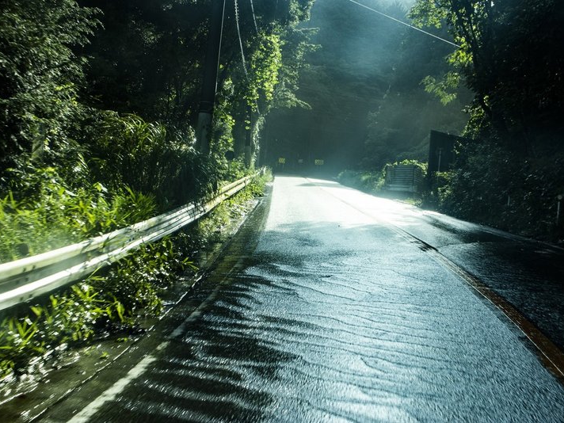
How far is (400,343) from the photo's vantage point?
3807mm

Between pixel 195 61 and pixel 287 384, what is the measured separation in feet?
59.7

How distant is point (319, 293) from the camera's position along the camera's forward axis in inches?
213

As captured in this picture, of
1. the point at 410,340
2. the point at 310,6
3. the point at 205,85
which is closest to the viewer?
the point at 410,340

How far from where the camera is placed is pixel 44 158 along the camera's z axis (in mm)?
6709

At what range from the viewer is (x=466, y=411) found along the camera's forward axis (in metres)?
2.68

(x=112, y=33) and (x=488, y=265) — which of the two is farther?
(x=112, y=33)

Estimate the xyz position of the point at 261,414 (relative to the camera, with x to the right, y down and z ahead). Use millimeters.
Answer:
(-111, 1117, 2637)

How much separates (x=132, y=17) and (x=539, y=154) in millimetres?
15581

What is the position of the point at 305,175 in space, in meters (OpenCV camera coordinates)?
(3.77, -5.82, 77.43)

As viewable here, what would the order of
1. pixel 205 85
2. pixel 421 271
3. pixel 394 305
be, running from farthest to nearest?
pixel 205 85 > pixel 421 271 > pixel 394 305

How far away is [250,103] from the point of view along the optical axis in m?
18.5

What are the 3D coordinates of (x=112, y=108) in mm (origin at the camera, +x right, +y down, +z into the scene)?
(-5622, -3393, 15877)

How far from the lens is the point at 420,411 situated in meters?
2.68

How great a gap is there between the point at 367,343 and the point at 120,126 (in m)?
5.57

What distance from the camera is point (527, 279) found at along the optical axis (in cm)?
633

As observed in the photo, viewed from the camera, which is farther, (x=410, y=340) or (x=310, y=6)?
(x=310, y=6)

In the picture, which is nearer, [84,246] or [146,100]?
[84,246]

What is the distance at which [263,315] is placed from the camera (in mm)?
4516

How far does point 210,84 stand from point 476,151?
50.3ft

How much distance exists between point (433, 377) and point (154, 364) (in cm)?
190

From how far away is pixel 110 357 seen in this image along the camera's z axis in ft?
11.4

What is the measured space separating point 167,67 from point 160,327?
1627 centimetres
